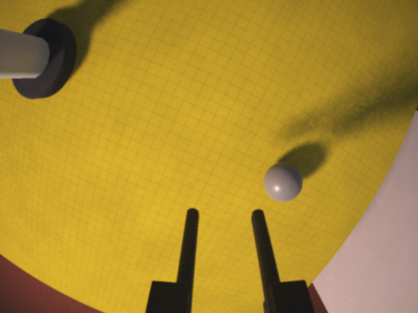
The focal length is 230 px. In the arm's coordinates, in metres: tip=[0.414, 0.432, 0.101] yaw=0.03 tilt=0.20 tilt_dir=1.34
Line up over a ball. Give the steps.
Ball: at (283, 182)
Going straight down, the gripper lands at: (218, 180)
Offset right in the picture ≈ 0.057 m
Offset up in the picture ≈ 0.013 m
Picture right, in the arm's axes = (cos(yaw), sin(yaw)) = (cos(0.03), sin(0.03)) = (1.000, 0.030)
Picture up, in the arm's axes = (-sin(yaw), cos(yaw)) = (-0.030, 1.000)
Move = offset right × picture right + offset up × picture up = 0.057 × (1.000, 0.030) + 0.013 × (-0.030, 1.000) = (0.057, 0.015) m
Goal = tip + move = (0.414, 0.432) + (0.057, 0.015) = (0.471, 0.447) m
Distance to move = √(0.057² + 0.015²) = 0.059 m
Lined up before moving (within 0.02 m)? 0.059 ≥ 0.02, so no
